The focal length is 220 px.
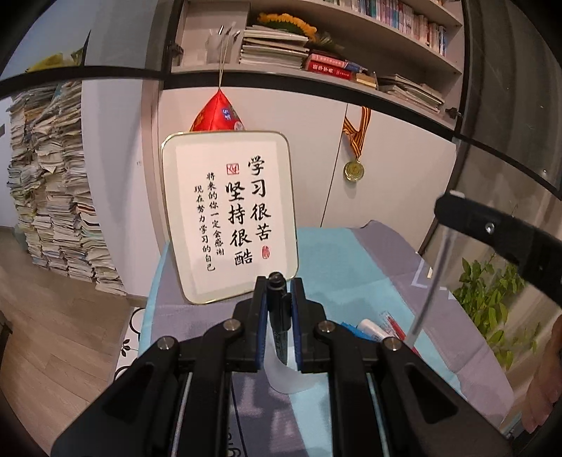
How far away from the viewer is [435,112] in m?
0.627

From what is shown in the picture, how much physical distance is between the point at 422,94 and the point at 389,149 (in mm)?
351

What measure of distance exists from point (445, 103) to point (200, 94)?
3.031 feet

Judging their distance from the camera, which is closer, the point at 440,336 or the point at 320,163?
the point at 440,336

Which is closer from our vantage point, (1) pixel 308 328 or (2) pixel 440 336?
(1) pixel 308 328

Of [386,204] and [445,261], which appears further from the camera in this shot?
[386,204]

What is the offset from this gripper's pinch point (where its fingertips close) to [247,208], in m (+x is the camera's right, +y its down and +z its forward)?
(-0.050, -0.065, 0.174)

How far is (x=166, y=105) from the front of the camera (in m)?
0.444

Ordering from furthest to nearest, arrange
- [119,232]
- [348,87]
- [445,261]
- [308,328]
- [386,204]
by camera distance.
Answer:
[386,204]
[119,232]
[348,87]
[445,261]
[308,328]

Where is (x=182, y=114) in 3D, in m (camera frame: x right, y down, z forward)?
(-0.264, -0.304, 0.467)

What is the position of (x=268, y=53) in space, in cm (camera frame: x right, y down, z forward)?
(-3.8, -49.6, 45.5)

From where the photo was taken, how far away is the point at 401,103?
20.73 inches

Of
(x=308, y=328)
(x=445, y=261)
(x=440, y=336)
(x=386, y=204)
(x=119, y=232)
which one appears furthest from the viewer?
(x=386, y=204)

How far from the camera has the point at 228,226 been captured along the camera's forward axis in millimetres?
295

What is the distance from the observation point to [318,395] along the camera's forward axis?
19.8 cm

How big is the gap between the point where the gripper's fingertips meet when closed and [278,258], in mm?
211

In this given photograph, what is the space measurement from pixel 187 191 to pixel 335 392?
0.273m

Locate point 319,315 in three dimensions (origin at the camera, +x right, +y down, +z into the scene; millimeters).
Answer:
(16, 37, 88)

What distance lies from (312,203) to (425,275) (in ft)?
1.314

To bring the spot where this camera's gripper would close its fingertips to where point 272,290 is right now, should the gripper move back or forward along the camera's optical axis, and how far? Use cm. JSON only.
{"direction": "back", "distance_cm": 2.4}

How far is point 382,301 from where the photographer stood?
0.337 meters

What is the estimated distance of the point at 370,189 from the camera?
66.9cm

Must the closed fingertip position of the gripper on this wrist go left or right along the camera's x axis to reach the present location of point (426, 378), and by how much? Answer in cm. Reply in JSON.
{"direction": "right", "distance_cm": 4.6}

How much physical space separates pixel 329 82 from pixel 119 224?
2.506 ft

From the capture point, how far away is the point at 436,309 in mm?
320

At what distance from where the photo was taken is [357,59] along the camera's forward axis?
0.622 m

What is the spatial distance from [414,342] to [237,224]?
0.258 meters
